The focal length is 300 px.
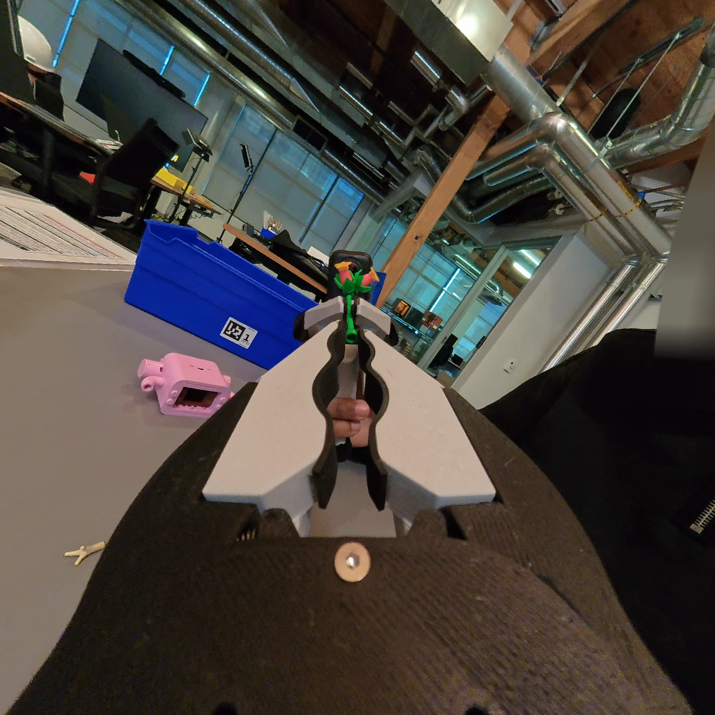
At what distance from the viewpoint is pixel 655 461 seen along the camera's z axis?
0.854 feet

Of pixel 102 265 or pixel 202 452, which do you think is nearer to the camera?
pixel 202 452

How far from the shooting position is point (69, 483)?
6.19 inches

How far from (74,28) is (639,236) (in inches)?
315.48

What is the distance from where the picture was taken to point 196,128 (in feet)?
15.63

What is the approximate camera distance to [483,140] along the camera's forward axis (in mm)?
2671

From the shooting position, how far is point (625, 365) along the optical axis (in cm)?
32.4

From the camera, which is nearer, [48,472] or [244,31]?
[48,472]

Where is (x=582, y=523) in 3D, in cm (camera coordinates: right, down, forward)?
(20.2, 14.9, 27.0)

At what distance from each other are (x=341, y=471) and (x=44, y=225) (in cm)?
54.7

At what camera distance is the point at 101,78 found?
4263 millimetres

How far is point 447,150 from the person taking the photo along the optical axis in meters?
3.78

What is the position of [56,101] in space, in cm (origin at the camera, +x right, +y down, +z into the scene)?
(-257.6, -218.8, 256.7)

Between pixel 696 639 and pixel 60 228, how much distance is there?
2.704ft

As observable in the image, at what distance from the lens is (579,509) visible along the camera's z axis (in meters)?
0.28

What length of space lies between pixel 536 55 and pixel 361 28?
6.825 ft

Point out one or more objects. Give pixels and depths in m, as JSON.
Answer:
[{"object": "pink pot", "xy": [186, 385], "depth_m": 0.237}]

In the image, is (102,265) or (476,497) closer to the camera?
(476,497)
